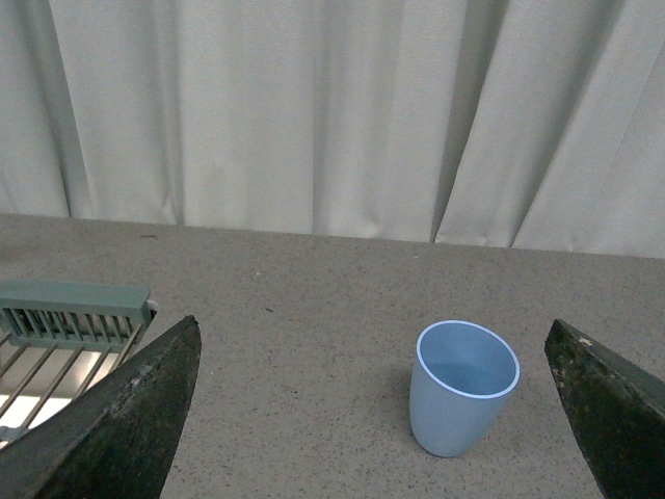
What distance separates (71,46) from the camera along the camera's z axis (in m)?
0.52

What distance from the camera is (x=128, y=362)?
0.08 metres

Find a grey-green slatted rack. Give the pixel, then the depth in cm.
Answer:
[68,311], 45.8 cm

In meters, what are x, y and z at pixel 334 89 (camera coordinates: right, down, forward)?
(0.003, -0.218, 0.544)

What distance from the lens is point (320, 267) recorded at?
1.925 ft

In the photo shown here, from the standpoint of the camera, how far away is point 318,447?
1.184ft

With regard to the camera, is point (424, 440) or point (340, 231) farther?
point (340, 231)

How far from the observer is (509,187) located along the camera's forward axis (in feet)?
2.03

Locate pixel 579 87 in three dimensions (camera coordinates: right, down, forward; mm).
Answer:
(319, -217, 530)

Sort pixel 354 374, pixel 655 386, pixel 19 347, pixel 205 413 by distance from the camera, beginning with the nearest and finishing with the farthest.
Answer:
pixel 655 386 → pixel 205 413 → pixel 354 374 → pixel 19 347

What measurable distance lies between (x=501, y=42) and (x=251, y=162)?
13.99 inches

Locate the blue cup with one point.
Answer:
(461, 387)

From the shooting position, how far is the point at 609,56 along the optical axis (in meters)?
0.49

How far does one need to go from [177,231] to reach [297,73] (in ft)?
0.98

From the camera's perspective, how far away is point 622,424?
7.6cm

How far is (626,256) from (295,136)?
1.841ft

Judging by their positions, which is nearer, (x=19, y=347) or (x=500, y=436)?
(x=500, y=436)

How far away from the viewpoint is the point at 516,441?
381 millimetres
